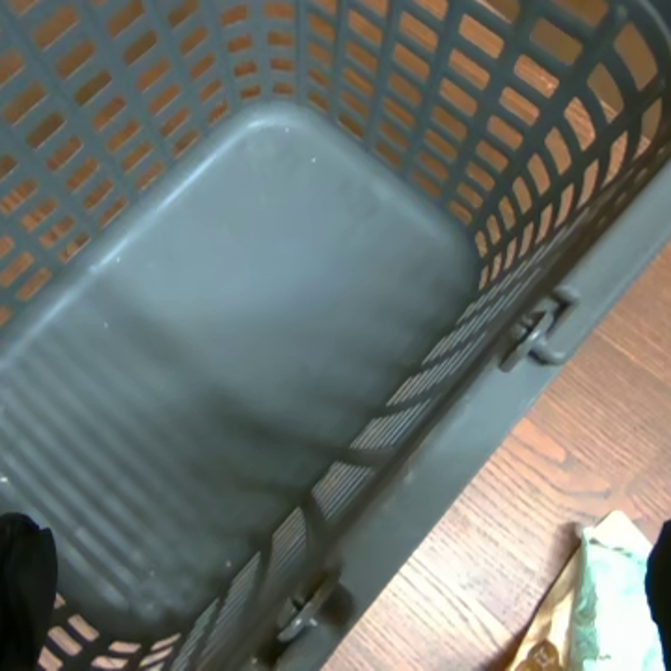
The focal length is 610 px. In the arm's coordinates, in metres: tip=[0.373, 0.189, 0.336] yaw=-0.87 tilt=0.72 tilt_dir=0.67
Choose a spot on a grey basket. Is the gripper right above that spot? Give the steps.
Grey basket: pixel (261, 373)
Where the gripper would land: (327, 535)
Offset right in the image ≈ -0.044 m
Offset up in the image ≈ 0.096 m
Image right, in the arm's axes = (cos(yaw), sin(yaw)) = (cos(-0.87), sin(-0.87)) = (0.645, -0.764)
Image up, in the arm's axes = (-sin(yaw), cos(yaw)) = (0.764, 0.645)
Move = offset right × image right + offset up × image up = -0.044 × (0.645, -0.764) + 0.096 × (0.764, 0.645) = (0.045, 0.096) m
Target = tip + move = (0.373, 0.189) + (0.045, 0.096) = (0.418, 0.285) m
Length of the move = √(0.045² + 0.096²) = 0.106 m
Lined up (within 0.02 m)? 0.106 ≥ 0.02, so no
